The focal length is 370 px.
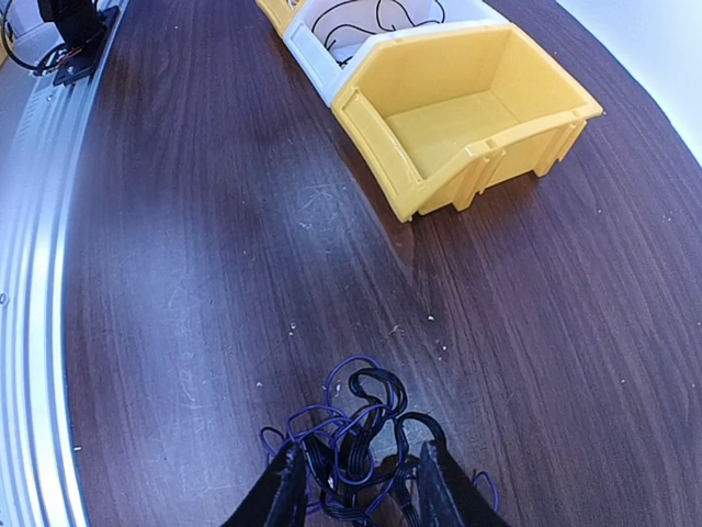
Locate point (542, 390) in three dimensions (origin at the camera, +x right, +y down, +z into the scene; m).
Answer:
(0.126, 0.088, 0.221)

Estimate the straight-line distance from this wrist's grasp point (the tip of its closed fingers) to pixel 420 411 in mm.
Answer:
135

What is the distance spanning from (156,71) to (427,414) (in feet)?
1.421

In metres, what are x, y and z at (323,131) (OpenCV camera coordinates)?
(-0.028, -0.111, 0.305)

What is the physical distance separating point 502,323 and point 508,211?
0.302 feet

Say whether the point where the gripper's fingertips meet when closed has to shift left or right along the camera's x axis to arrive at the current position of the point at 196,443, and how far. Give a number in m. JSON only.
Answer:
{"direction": "left", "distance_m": 0.103}

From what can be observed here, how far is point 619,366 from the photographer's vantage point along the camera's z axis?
22.6 centimetres

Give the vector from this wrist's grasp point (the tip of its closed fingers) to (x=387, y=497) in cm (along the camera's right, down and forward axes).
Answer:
(1.7, 8.8, 10.1)

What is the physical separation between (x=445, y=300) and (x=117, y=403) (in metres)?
0.239

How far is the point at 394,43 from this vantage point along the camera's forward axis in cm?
24.1

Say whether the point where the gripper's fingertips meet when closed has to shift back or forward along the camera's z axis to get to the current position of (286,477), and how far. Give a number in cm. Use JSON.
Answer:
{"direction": "back", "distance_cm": 1.9}

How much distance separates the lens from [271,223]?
26.7 centimetres

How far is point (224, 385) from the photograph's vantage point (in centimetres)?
21.8

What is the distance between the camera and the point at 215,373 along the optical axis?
221mm

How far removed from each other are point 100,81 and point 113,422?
388 millimetres

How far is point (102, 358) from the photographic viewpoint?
0.219m

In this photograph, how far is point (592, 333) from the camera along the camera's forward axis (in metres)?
0.237

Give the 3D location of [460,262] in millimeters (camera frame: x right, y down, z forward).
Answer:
(74, 1, 258)

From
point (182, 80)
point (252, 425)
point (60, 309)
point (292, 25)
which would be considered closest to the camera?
point (252, 425)

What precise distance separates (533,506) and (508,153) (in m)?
0.237

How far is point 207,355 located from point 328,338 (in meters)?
0.081

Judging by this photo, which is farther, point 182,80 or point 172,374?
point 182,80

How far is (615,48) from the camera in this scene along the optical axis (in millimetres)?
413

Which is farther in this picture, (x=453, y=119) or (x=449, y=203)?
(x=453, y=119)

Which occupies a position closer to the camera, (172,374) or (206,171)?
(172,374)

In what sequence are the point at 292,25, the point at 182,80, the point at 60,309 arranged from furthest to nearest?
1. the point at 182,80
2. the point at 292,25
3. the point at 60,309

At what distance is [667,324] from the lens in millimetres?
239
